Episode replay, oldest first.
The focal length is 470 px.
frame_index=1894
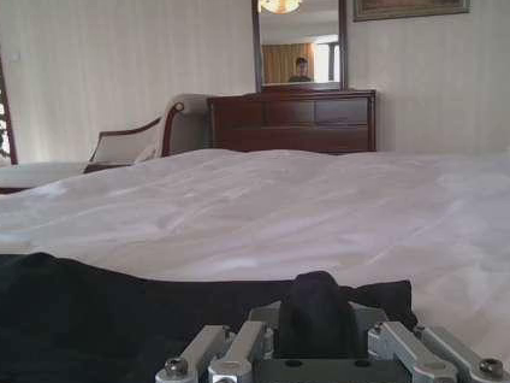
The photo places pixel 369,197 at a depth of seventy-nine centimetres.
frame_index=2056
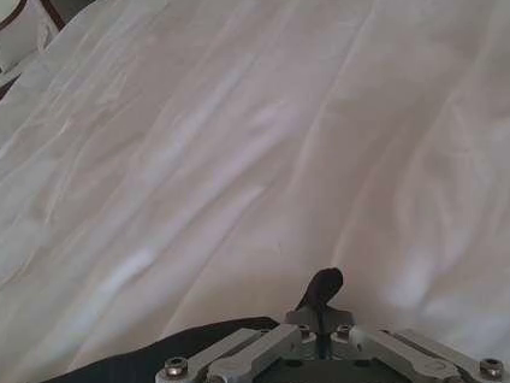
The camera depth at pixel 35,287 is forty centimetres.
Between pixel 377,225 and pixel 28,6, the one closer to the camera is pixel 377,225.
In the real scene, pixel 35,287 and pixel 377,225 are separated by thirty centimetres, point to point.
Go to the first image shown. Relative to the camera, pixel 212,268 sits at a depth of fifty centimetres.
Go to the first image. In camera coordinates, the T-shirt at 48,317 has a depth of thirty-six centimetres.
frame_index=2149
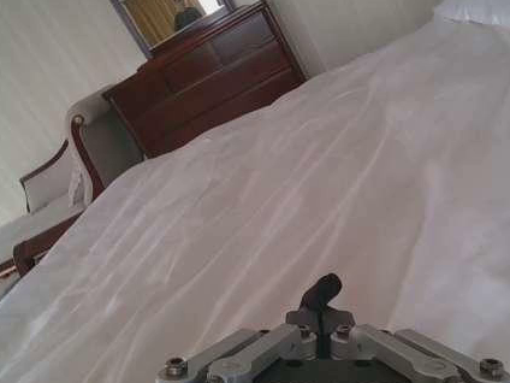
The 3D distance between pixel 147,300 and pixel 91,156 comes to two hundred forty-four centimetres.
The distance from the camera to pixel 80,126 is two hundred eighty-three centimetres.
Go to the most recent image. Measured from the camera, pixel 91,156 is two hundred ninety-one centimetres away.
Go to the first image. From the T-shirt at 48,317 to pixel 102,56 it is four hundred four centimetres.
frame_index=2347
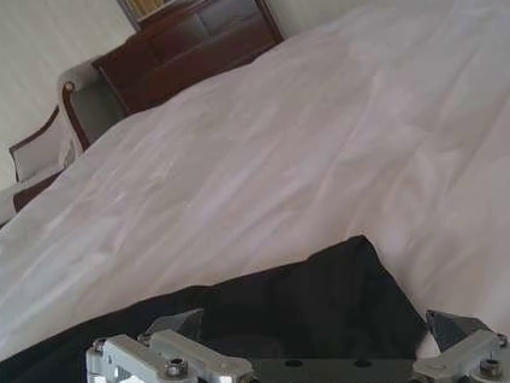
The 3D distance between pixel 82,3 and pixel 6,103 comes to one hundred centimetres.
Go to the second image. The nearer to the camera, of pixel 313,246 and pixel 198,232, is pixel 313,246.
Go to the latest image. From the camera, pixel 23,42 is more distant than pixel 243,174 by two hundred ninety-three centimetres.
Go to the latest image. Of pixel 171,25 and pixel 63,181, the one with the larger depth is pixel 171,25.
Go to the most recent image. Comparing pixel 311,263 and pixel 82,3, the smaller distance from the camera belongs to pixel 311,263.
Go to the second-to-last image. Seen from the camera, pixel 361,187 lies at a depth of sixty centimetres.
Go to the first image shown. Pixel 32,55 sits four hundred twenty-five centimetres from the camera.
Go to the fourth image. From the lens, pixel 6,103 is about three hundred seventy-six centimetres away.
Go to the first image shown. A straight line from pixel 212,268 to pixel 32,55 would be four hundred thirty-six centimetres long.
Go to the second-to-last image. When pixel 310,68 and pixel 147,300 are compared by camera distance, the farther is pixel 310,68.
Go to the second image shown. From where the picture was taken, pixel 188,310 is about twenty-nine centimetres away.
